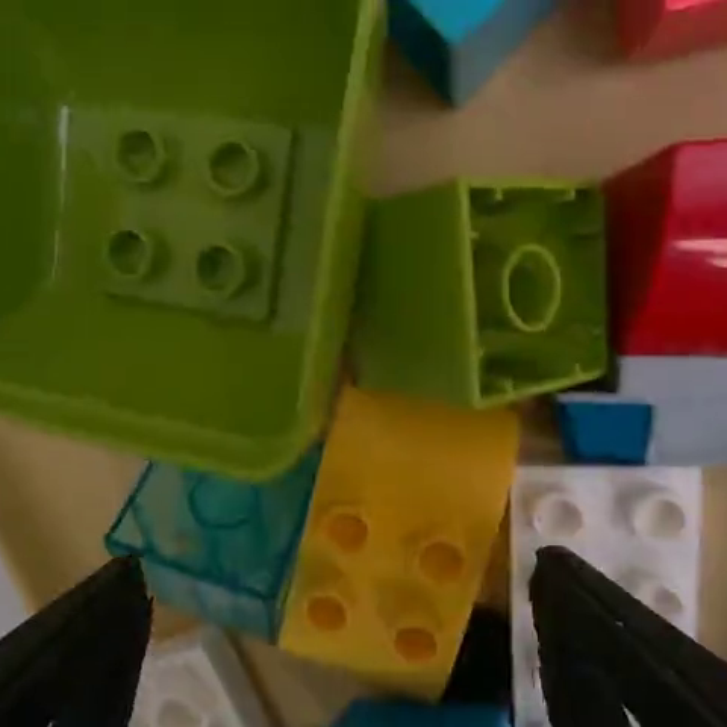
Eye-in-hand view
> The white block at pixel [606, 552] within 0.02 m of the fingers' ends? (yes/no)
No.
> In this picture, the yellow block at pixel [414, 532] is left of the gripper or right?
Right, that's it.
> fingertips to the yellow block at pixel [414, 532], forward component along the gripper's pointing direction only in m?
Roughly 0.012 m.
